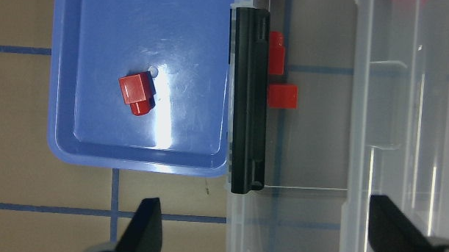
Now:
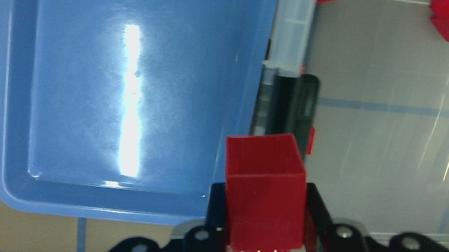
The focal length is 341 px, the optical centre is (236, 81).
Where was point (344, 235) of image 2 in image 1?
on the gripper
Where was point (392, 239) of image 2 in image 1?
on the gripper
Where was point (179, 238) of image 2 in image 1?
on the gripper
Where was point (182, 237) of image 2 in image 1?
on the gripper
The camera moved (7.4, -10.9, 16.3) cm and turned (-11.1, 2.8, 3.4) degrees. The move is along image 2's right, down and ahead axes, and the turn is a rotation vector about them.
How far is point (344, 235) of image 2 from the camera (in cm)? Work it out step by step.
Same point in image 1: it moves with the camera, so can't triangulate
Estimated depth ≈ 10.8 cm
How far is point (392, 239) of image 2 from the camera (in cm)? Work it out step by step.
Same point in image 1: it moves with the camera, so can't triangulate
Estimated depth ≈ 10.5 cm
